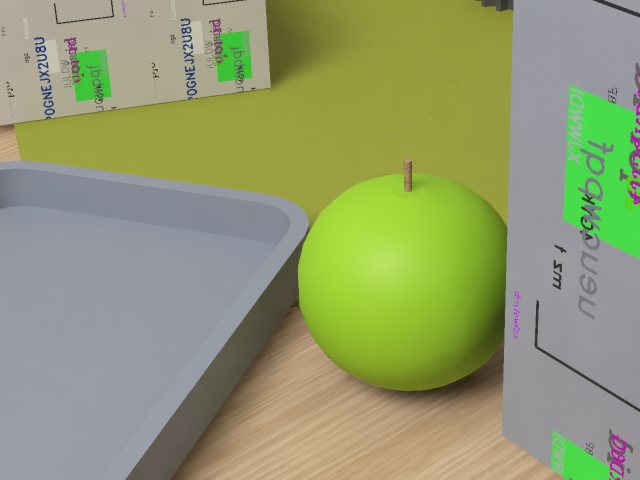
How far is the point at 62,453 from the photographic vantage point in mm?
442

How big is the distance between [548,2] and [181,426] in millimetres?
165

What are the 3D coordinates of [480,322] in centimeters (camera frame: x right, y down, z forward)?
(4.8, 2.5, 44.2)

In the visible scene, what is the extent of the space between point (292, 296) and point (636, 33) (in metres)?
0.20

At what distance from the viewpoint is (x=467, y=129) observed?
2.058ft

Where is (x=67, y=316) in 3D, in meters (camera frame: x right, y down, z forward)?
(-0.086, 0.026, 0.508)

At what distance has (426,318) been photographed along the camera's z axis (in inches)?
17.12

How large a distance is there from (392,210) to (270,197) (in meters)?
0.10

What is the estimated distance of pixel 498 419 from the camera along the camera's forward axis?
0.46 meters

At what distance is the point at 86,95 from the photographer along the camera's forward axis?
25.60 inches

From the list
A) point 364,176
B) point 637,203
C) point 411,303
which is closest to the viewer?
point 637,203

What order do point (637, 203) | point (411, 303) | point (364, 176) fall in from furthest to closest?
point (364, 176)
point (411, 303)
point (637, 203)

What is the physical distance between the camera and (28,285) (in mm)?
526

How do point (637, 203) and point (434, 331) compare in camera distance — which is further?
point (434, 331)

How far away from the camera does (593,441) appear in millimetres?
414

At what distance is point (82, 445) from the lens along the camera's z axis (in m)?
0.45

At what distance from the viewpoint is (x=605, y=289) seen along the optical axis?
1.274 ft

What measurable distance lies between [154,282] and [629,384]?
194 mm

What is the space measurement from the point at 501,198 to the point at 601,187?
19.8 cm

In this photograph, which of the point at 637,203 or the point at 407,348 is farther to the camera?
the point at 407,348

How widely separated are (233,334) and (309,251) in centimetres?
3.7

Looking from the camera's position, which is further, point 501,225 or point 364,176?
point 364,176

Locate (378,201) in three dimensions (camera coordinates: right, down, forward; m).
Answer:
(0.018, -0.012, 0.449)
